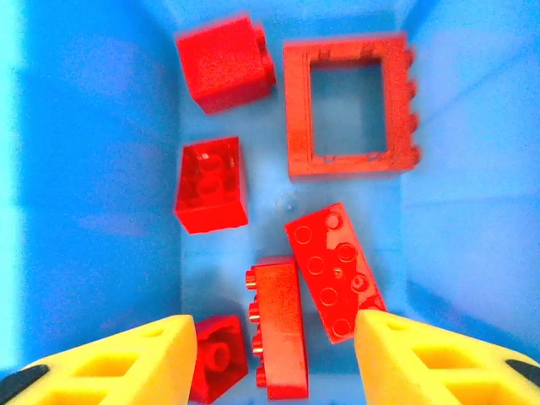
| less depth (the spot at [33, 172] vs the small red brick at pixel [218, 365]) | spot at [33, 172] |
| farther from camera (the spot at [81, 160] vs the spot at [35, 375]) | spot at [81, 160] |
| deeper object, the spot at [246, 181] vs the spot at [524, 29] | spot at [246, 181] |
